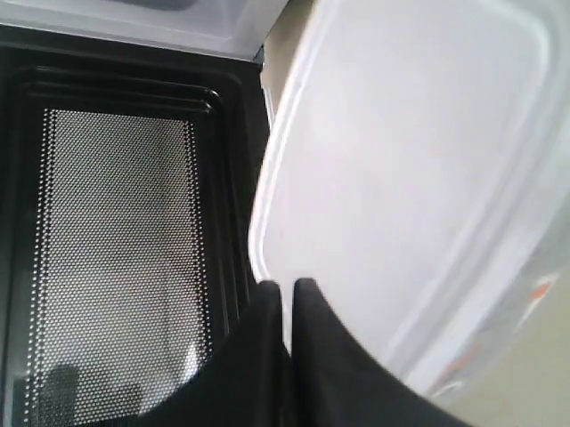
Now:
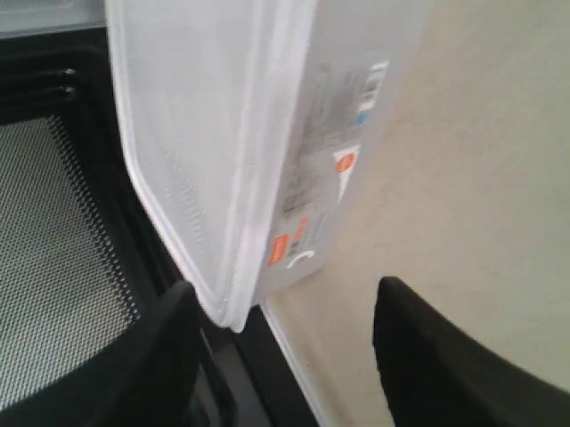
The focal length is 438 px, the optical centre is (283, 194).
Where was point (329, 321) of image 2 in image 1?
hidden
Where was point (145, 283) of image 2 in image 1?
[217, 281]
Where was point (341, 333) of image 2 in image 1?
hidden
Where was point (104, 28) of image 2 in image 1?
[249, 63]
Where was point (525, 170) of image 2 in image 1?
[565, 315]
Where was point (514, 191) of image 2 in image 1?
[551, 327]
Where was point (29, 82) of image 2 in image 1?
[181, 90]
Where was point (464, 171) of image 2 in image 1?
[517, 296]
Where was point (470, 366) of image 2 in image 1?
on the gripper
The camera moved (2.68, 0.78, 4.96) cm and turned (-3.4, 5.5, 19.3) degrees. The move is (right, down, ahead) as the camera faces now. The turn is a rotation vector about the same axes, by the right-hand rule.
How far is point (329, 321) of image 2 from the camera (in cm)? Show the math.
Same point in image 1: hidden, so can't triangulate
Depth ≈ 25.8 cm
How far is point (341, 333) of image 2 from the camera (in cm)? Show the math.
Same point in image 1: hidden, so can't triangulate
Depth ≈ 24.9 cm
